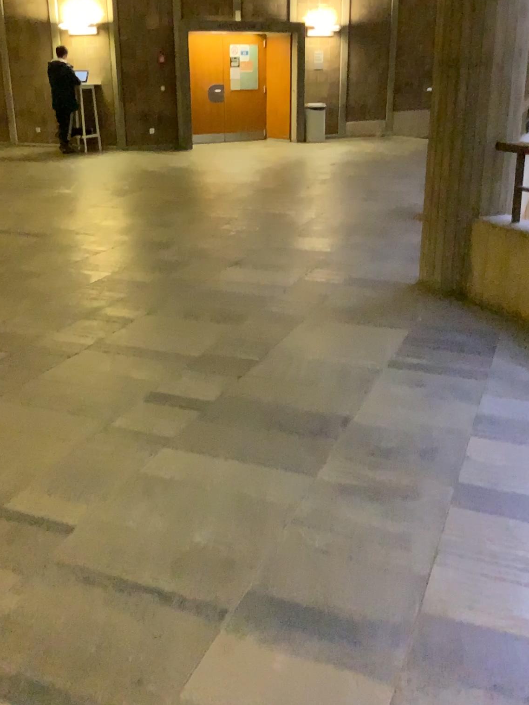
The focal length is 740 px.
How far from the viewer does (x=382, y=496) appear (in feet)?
8.21

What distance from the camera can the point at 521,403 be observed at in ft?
10.4

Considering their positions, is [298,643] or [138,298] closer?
[298,643]

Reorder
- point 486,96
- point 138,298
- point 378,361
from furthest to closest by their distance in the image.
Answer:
point 138,298 → point 486,96 → point 378,361

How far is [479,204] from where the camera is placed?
14.3 ft

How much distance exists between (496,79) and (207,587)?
336 centimetres

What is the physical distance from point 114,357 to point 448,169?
7.87ft

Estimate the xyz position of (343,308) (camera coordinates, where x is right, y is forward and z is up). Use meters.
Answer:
(0.47, 4.37, 0.26)

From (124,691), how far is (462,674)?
78 centimetres

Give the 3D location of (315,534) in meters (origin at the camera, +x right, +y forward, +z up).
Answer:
(0.16, 2.30, -0.55)

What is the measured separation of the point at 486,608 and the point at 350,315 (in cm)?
243

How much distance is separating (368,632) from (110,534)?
842 millimetres

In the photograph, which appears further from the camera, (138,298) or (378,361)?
(138,298)

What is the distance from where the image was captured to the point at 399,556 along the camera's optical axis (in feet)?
7.21

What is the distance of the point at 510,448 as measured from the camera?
2803 millimetres

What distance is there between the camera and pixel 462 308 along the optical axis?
4.43m

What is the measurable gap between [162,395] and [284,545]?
1.18 meters

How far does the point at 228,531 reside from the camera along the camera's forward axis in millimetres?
2316

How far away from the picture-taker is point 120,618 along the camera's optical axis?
1.95 m

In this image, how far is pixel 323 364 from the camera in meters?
3.57

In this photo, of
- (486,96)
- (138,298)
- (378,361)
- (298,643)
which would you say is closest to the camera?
(298,643)

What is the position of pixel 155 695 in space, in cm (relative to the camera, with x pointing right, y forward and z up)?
(-25, 172, -77)
